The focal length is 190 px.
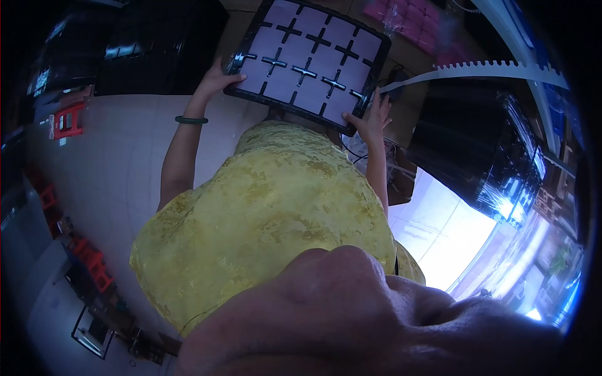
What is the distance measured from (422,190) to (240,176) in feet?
5.77

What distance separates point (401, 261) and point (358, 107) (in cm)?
39.6

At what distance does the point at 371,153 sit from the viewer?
0.42 meters

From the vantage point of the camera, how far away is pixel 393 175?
3.923ft

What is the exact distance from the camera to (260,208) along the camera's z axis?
22.1 centimetres

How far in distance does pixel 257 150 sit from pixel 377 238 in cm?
20.8

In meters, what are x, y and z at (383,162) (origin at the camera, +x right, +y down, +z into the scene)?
(0.218, -0.093, 0.424)

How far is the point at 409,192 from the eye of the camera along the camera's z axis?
1.02 meters

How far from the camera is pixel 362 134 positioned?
426 millimetres

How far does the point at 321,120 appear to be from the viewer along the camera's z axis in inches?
18.52

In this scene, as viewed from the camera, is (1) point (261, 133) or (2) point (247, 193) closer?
(2) point (247, 193)

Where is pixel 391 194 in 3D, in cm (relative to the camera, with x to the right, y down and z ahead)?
(64.2, -4.6, 115.4)

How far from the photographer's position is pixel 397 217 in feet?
5.17

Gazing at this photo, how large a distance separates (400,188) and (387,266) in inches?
41.60

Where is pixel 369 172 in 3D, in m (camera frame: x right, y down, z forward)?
(0.188, -0.072, 0.447)

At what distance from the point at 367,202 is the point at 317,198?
7.9 centimetres

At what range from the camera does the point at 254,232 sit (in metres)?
0.20

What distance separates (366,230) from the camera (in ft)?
0.79

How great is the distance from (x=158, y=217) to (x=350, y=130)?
472 mm
